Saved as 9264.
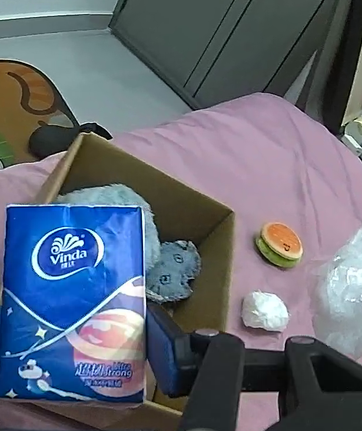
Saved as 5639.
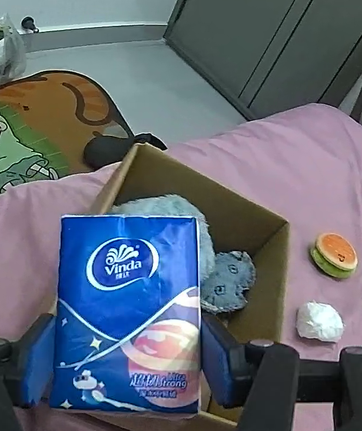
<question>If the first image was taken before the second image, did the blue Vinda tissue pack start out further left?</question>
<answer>yes</answer>
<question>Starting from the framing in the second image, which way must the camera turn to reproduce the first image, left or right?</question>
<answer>right</answer>
